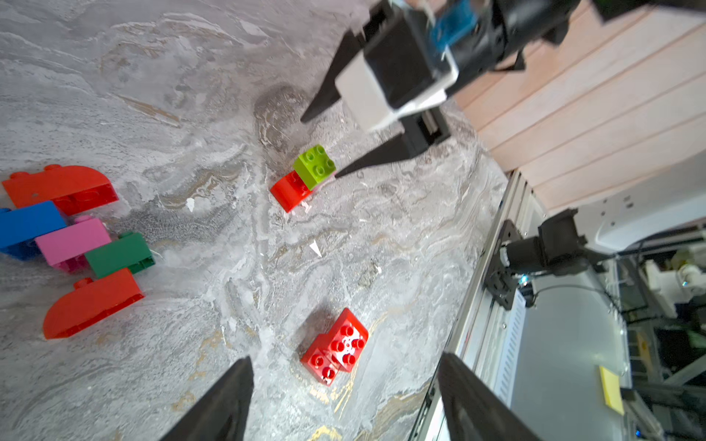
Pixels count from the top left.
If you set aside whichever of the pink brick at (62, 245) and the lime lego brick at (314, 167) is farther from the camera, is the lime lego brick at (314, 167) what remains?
no
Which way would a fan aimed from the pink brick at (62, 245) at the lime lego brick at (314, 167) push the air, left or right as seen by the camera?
right
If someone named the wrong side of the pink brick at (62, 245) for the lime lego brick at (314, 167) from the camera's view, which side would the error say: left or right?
left
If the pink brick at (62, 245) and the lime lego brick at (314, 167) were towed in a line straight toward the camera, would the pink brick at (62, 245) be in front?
yes
